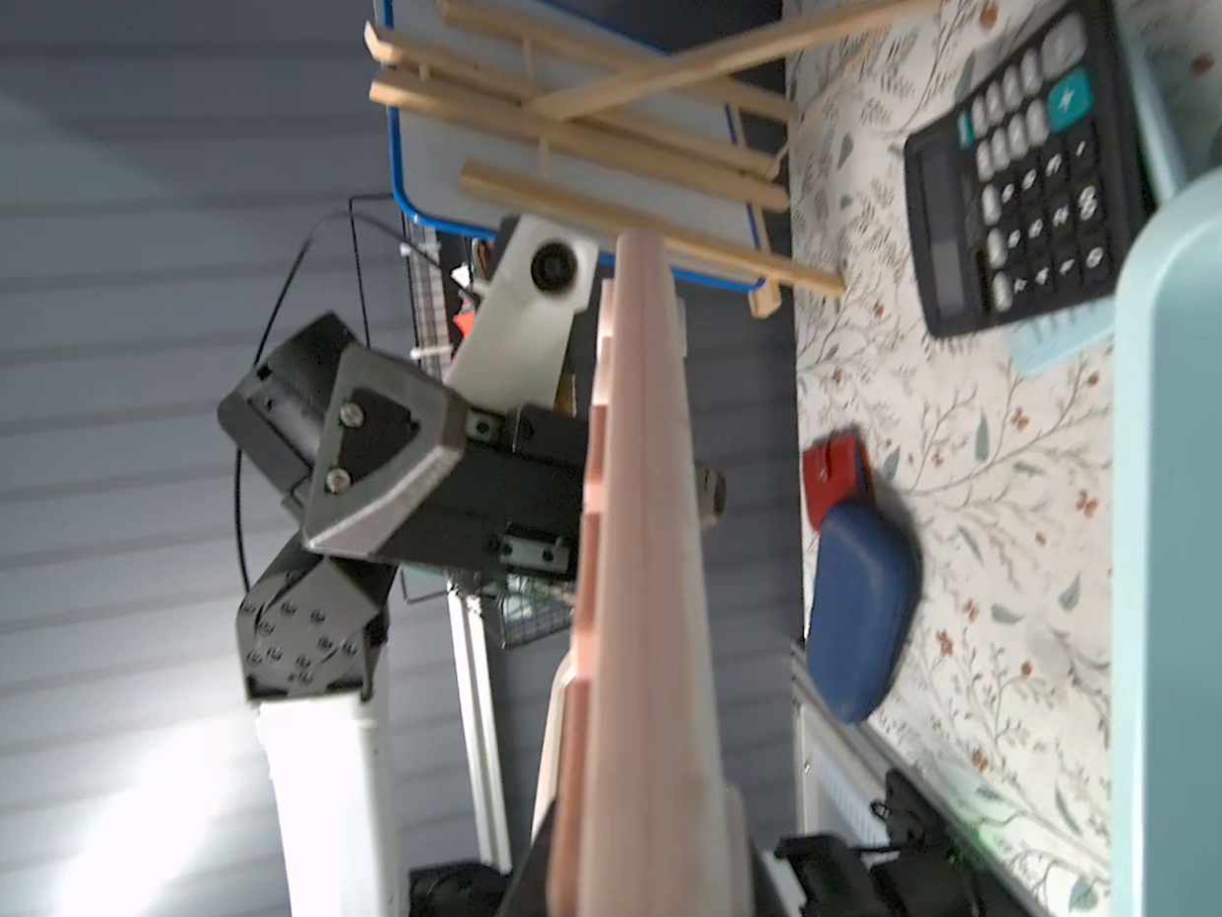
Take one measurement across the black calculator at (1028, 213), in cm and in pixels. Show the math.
Physical span: about 12.0 cm
Edge pixels: (1001, 58), (1046, 313)
Span in pixels = sqrt((1046 - 1001)^2 + (313 - 58)^2) = 259 px
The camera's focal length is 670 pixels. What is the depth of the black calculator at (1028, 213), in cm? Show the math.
Distance from the camera = focal length * physical span / span in pixels = 670 * 12.0 / 259 = 31.0 cm
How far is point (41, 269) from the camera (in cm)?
56.8
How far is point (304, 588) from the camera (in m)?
0.307
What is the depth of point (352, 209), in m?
0.612
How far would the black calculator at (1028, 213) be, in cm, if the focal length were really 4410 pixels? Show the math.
Distance from the camera = focal length * physical span / span in pixels = 4410 * 12.0 / 259 = 204.3 cm
